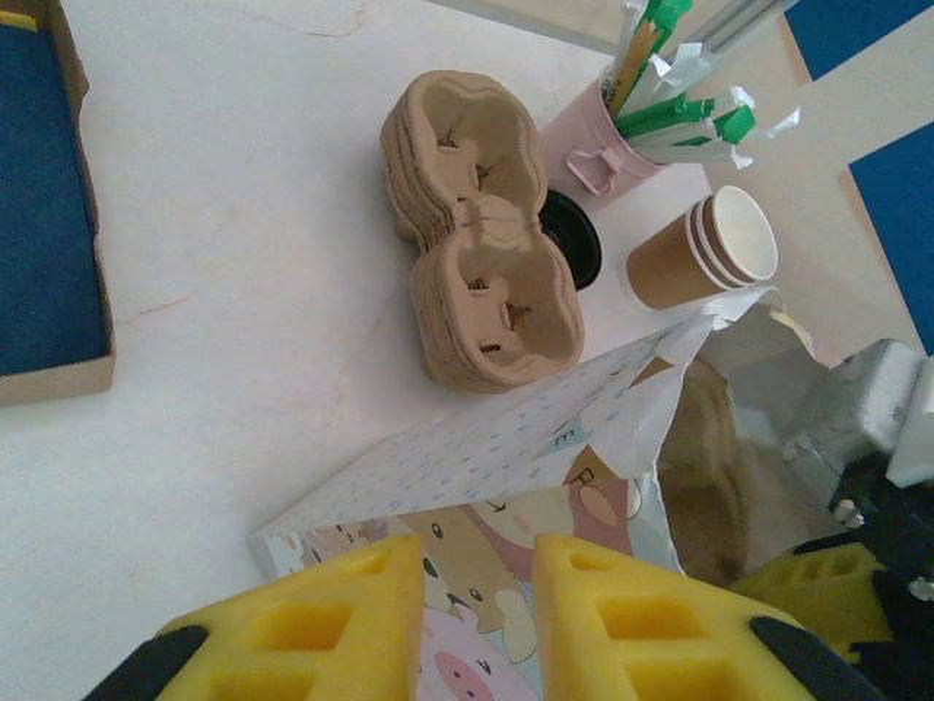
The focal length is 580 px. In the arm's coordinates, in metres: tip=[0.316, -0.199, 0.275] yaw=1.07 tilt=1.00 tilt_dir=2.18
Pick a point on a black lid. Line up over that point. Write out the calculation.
Black lid: at (572, 241)
Spot straight below the gripper: (193, 585)
Offset right in the image: about 0.250 m
Offset up in the image: about 0.272 m
Image right, in the arm's axes = (cos(yaw), sin(yaw)) = (cos(1.07), sin(1.07)) = (0.480, 0.877)
Image up, in the arm's axes = (-sin(yaw), cos(yaw)) = (-0.877, 0.480)
Move = offset right * image right + offset up * image up = 0.250 * (0.480, 0.877) + 0.272 * (-0.877, 0.480) = (-0.119, 0.350) m
New position = tip + move = (0.316, -0.199) + (-0.119, 0.350) = (0.197, 0.151) m
Distance to move = sqrt((-0.119)^2 + 0.350^2) = 0.370 m
Lined up already (within 0.02 m)? 0.370 >= 0.02, so no
